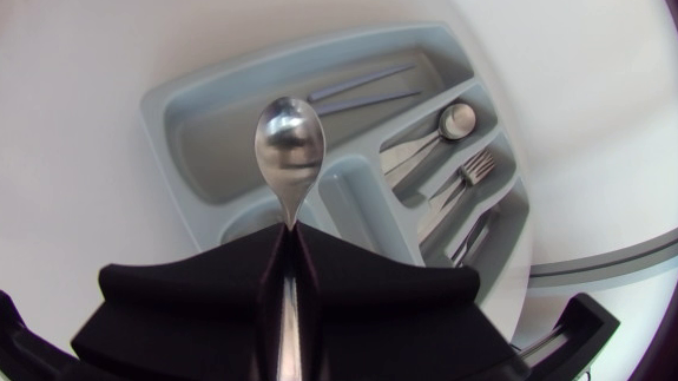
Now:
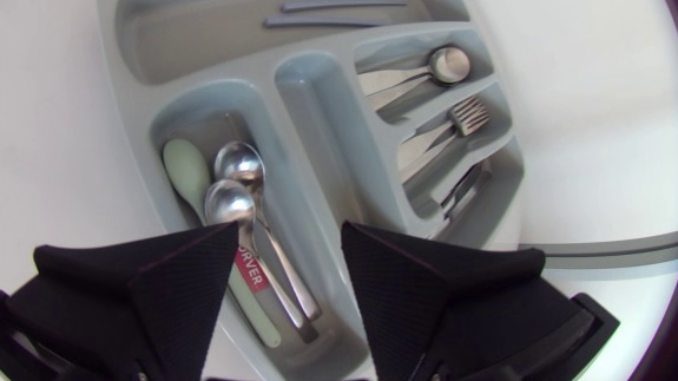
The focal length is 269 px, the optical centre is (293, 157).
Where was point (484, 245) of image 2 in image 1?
[495, 281]
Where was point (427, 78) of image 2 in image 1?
[438, 141]
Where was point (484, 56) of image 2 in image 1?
[488, 106]
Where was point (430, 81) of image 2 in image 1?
[441, 142]
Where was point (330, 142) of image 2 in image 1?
[362, 224]
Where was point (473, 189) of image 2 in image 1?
[484, 229]
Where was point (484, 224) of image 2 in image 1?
[495, 263]
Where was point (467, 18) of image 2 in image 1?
[472, 73]
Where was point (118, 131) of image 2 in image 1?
[180, 232]
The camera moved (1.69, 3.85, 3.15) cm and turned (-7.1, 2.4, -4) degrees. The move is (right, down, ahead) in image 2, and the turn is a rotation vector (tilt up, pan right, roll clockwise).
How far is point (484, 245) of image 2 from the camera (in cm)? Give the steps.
Match in image 1: (495, 281)
Lens distortion: too large to triangulate
Estimated depth ~ 18.2 cm
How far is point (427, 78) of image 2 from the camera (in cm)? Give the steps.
Match in image 1: (438, 141)
Lens distortion: too large to triangulate
Estimated depth ~ 24.1 cm
